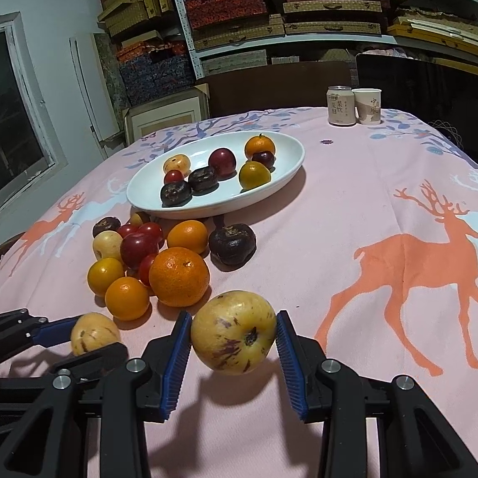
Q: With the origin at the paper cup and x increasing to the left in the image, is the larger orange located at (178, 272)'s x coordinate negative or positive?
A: Positive.
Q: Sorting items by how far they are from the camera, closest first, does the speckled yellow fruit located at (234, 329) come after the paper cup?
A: No.
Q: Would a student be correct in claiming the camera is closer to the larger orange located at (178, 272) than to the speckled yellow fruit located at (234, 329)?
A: No.
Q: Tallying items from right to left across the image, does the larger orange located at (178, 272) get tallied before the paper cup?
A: No.
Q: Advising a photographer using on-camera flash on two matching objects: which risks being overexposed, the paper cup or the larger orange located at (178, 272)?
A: The larger orange.
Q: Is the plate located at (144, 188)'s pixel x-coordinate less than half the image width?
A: Yes.
